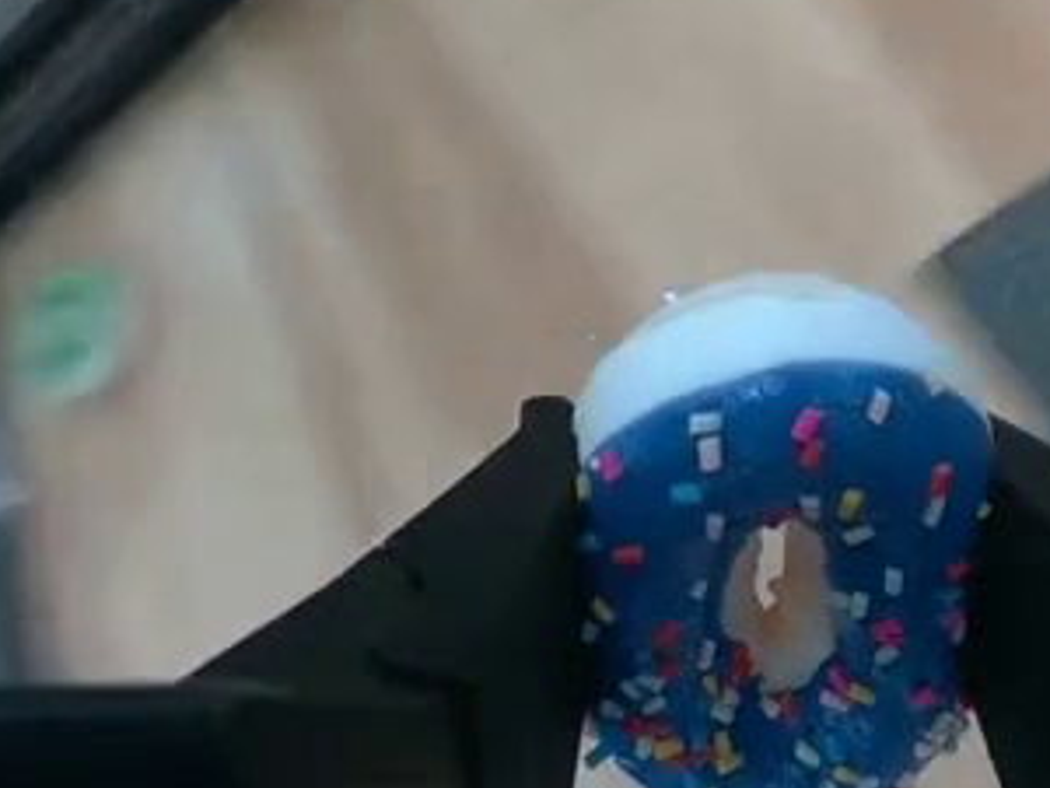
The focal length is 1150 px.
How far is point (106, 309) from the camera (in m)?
0.40
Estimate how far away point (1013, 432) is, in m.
0.10
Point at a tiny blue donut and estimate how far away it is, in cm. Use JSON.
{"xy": [778, 418], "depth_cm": 8.5}
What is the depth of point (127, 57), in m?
0.41
